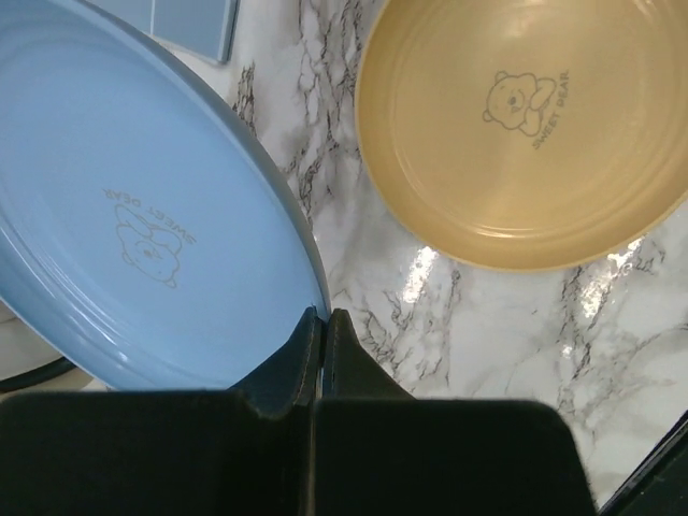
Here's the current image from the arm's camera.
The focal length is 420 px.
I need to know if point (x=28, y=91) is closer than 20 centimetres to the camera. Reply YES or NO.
YES

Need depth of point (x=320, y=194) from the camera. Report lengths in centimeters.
33.6 centimetres

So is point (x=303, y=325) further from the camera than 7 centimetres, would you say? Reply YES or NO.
YES

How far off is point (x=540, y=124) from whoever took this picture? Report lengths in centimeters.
25.7 centimetres

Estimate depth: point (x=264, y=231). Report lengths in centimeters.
15.0 centimetres

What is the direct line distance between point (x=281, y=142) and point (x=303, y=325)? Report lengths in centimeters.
24.6 centimetres

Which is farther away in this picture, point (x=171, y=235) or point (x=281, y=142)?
Point (x=281, y=142)

